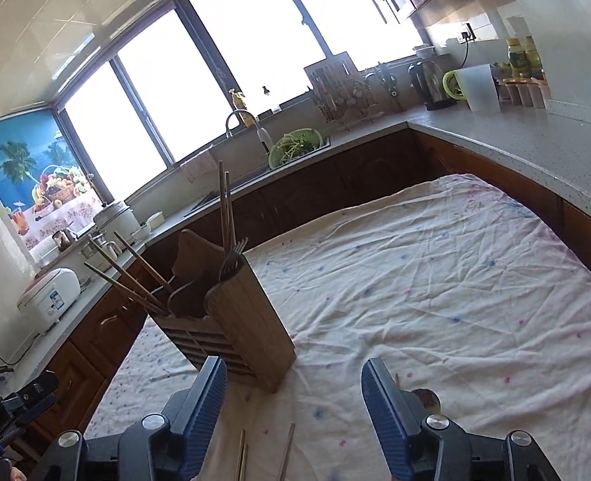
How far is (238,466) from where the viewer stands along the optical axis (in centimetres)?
23.0

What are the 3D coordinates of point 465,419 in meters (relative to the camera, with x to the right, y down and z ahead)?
(0.137, 0.136, 0.183)

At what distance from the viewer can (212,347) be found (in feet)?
1.013

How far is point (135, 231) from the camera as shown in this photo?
5.744 ft

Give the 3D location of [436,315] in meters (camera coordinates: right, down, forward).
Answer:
(0.154, 0.077, 0.298)

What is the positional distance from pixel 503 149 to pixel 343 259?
1.286ft

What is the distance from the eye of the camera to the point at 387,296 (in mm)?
364

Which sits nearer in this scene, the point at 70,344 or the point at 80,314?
the point at 70,344

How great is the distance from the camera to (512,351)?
0.209 metres

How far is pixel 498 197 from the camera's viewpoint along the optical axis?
0.430 meters

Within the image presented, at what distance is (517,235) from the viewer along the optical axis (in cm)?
33.2

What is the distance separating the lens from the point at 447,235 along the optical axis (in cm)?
41.6

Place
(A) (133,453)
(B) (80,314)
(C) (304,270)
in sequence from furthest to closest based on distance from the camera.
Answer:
(B) (80,314), (C) (304,270), (A) (133,453)

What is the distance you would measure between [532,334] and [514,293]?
0.201ft

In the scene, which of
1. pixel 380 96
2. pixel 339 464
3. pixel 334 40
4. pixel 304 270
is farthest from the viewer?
pixel 334 40

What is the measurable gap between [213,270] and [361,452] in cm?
24.2

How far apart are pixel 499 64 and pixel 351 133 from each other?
0.765m

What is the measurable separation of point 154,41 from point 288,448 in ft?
8.006

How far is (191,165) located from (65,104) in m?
1.432

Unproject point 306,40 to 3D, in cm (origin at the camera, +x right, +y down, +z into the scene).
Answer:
(7.4, -129.5, 165.8)

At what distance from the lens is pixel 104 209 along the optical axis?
168.5cm

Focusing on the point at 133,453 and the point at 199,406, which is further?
the point at 199,406

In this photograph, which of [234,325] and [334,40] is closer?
[234,325]
